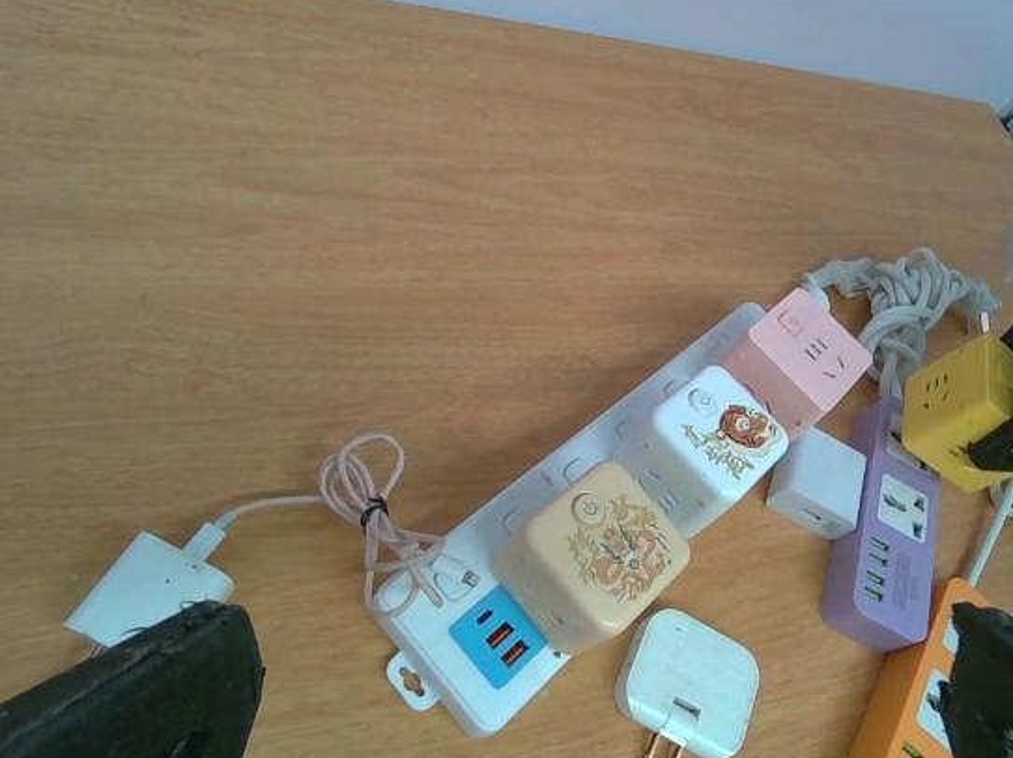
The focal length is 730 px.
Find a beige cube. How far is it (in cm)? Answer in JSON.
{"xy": [600, 551], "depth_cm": 28.9}
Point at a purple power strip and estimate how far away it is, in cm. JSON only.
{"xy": [883, 566], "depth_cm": 40.9}
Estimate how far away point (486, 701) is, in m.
0.304
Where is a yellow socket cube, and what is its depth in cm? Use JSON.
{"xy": [978, 385], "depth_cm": 40.1}
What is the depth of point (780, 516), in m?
0.438
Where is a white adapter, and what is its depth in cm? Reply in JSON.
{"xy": [686, 684], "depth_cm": 35.1}
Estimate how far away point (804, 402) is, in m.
0.373
